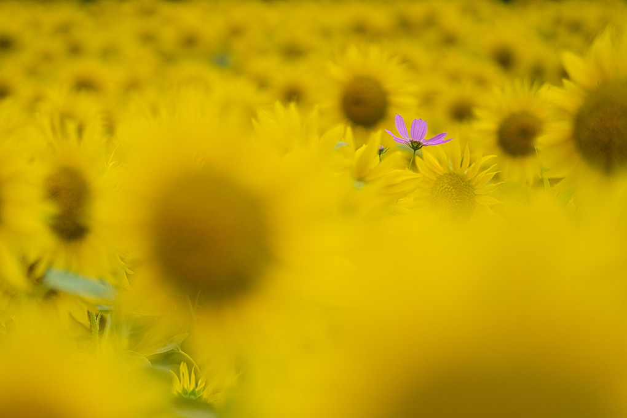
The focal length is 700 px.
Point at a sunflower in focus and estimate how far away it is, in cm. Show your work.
Location: (513, 129)
Edge pixels: (512, 179), (514, 82)
Apparent span = sqrt((514 - 512)^2 + (179 - 82)^2) = 97 px
Actual span: about 17.7 cm
Depth = focal length * actual span / apparent span = 700 * 17.7 / 97 = 127.7 cm
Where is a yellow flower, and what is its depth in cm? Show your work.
Location: (78, 202)
Edge pixels: (67, 121), (90, 276)
Apparent span = sqrt((90 - 67)^2 + (276 - 121)^2) = 157 px
Actual span: about 15.8 cm
Depth = focal length * actual span / apparent span = 700 * 15.8 / 157 = 70.4 cm
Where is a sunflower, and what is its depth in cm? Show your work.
Location: (225, 232)
Edge pixels: (152, 122), (297, 338)
Apparent span = sqrt((297 - 152)^2 + (338 - 122)^2) = 260 px
Actual span: about 18.3 cm
Depth = focal length * actual span / apparent span = 700 * 18.3 / 260 = 49.3 cm
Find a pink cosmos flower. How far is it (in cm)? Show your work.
Location: (416, 134)
Edge pixels: (385, 129), (447, 141)
Apparent span = sqrt((447 - 385)^2 + (141 - 129)^2) = 63 px
Actual span: about 7.8 cm
Depth = focal length * actual span / apparent span = 700 * 7.8 / 63 = 86.7 cm
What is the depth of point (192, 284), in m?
0.49
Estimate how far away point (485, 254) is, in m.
0.35
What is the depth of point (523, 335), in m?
0.34
